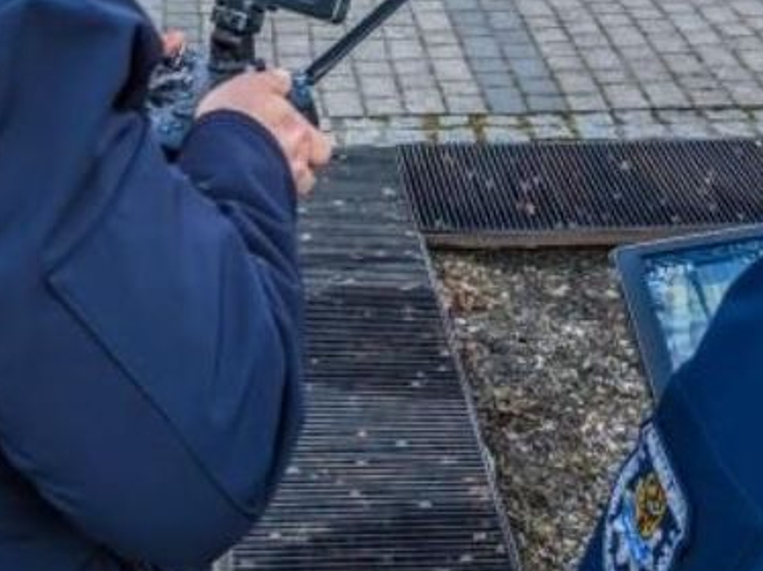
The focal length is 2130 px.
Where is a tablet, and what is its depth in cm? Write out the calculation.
Position in the image: (682, 290)
Edge pixels: (637, 351), (745, 225)
Apparent span = √((745 − 637)² + (351 − 225)²) = 166 px
True span ≈ 11.6 cm
Depth = focal length × true span / apparent span = 2130 × 11.6 / 166 = 148.8 cm
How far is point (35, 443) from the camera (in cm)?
119.9
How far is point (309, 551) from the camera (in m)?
2.147
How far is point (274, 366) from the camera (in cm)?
123.3
